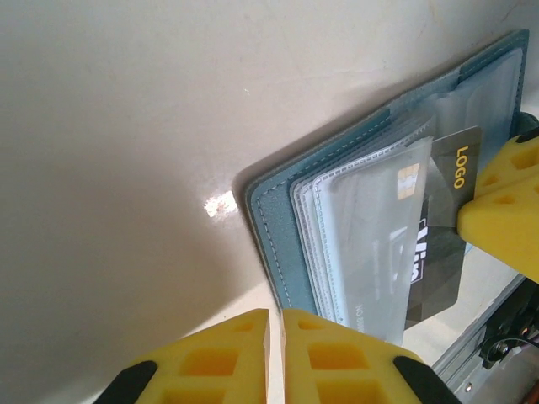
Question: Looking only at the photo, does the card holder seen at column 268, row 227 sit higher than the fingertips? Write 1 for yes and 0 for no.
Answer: 1

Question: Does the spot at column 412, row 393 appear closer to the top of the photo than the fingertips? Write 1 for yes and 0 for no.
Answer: 0

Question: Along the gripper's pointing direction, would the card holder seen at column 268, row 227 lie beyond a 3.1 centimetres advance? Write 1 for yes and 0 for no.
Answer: 0

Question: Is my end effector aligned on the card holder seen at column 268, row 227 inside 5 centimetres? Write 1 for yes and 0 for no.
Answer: 1

